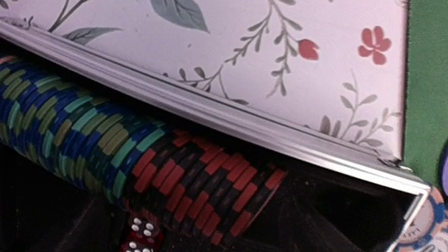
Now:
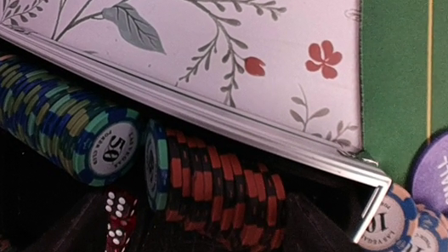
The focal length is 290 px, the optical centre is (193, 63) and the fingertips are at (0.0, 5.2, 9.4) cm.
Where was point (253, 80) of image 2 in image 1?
[306, 64]
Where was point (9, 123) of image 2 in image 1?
[17, 142]
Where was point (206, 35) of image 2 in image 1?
[258, 13]
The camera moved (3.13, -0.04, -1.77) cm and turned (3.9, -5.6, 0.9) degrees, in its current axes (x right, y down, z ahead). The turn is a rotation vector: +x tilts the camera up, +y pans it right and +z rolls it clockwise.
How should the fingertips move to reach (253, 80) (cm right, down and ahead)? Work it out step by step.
Match in image 1: (306, 64)
Lens distortion: small
Corrected for the turn = (306, 64) rotated by (-3.9, 5.6, -0.9) degrees = (341, 82)
Shift in x = 341 − 253 = 88 px
Pixels from centre = 341 − 193 = 148 px
Depth = (focal length × move right − pixels from centre × move ahead) ÷ shift = (290 × 3.13 − 148 × (-1.77)) ÷ 88 = (907.7 − (-261.96)) ÷ 88 = 1169.66 ÷ 88 = 13.3 cm
Right of the camera = (x − centre x) × depth ÷ focal length = (253 − 193) × 13.3 ÷ 290 = 2.8 cm
Down from the camera = (y − centre y) × depth ÷ focal length = (80 − 63) × 13.3 ÷ 290 = 0.8 cm
Offset = (right, down, depth) − fingertips = (2.8, 0.8, 13.3) − (0.0, 5.2, 9.4) = (2.8, -4.4, 3.9) cm
Would closing now pinch that exact spot? no
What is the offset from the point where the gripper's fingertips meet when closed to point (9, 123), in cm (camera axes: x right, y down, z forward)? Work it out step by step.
Match in image 1: (17, 142)
Lens distortion: too large to triangulate
Depth by eye ≈ 11.4 cm
Right of the camera ≈ -8.5 cm
Down from the camera ≈ 2.8 cm
Offset = (right, down, depth) − fingertips = (-8.5, 2.8, 11.4) − (0.0, 5.2, 9.4) = (-8.5, -2.4, 2.0) cm
Would closing now pinch that exact spot? no
